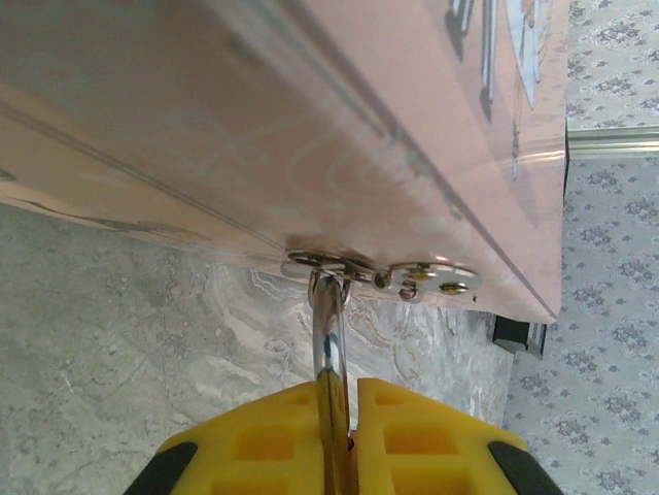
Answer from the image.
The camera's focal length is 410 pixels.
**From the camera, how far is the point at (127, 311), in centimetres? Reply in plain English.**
The estimated depth of the point at (127, 311) from the camera is 12 cm.

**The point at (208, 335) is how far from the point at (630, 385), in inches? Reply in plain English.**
The point at (208, 335) lies at a distance from the point at (630, 385) of about 30 in.

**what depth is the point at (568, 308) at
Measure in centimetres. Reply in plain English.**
The range from the camera to the point at (568, 308) is 73 cm.

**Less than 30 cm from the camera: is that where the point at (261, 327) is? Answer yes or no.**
Yes

